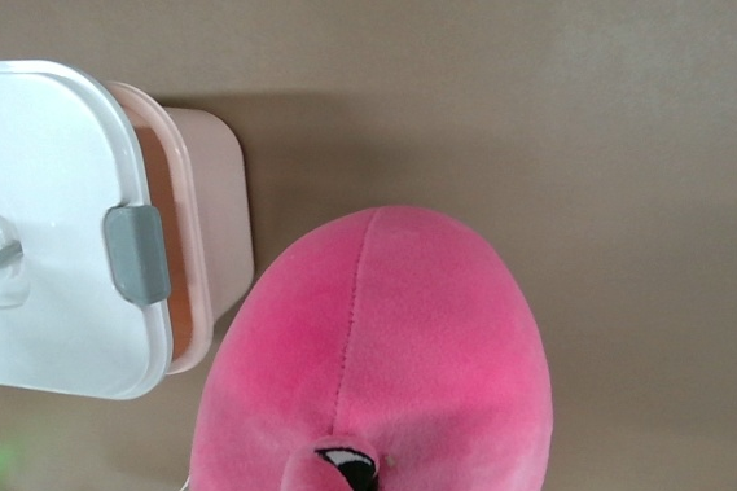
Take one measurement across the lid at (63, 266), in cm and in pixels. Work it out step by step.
Actual size ≈ 24.1 cm
Opposite edges: (63, 66), (63, 391)
Size in the image = 391 - 66 = 325 px
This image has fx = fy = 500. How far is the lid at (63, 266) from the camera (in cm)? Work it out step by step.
Depth = focal length * actual size / size in the image = 500 * 24.1 / 325 = 37.1 cm
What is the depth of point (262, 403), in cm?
15.3
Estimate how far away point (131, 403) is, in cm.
66.4
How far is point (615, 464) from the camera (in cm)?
51.2
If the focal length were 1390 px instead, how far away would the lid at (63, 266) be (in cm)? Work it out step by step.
Depth = focal length * actual size / size in the image = 1390 * 24.1 / 325 = 103.1 cm
